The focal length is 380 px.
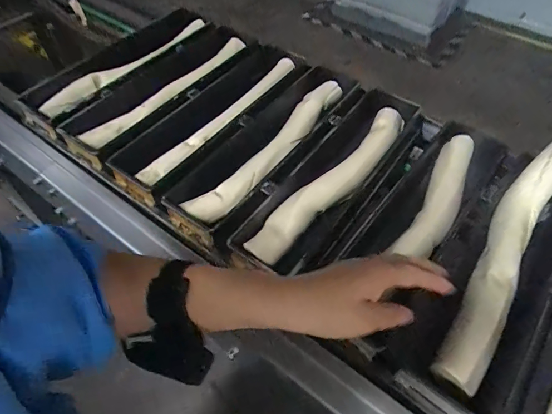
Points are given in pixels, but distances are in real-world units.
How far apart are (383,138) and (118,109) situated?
0.426m

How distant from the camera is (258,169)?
0.573 meters

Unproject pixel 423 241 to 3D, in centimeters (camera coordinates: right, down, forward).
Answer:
(18.6, 4.3, 48.6)

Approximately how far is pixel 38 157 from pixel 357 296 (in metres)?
0.566

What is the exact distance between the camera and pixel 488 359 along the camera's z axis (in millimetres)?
403

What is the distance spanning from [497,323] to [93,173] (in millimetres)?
562

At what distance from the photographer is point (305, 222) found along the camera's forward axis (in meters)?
0.512

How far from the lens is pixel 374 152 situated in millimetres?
575

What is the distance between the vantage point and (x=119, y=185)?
1.797 feet

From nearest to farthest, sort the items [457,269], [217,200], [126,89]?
1. [457,269]
2. [217,200]
3. [126,89]

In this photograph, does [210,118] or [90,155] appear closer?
[90,155]

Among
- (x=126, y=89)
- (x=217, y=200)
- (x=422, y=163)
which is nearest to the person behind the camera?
(x=217, y=200)

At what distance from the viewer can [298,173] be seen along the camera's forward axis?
0.536 m

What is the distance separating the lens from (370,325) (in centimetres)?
32.4

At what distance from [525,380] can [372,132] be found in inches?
14.95

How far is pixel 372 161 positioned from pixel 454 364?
291 mm

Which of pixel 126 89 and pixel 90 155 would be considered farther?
pixel 126 89

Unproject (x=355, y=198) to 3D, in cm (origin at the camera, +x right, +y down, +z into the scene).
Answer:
(11.2, -1.2, 54.4)

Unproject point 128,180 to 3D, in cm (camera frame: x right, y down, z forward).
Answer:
(-20.4, -3.7, 53.3)

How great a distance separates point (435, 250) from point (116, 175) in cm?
44.3

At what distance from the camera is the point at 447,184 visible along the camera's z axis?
1.758ft

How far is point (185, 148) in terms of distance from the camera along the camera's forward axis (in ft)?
1.897
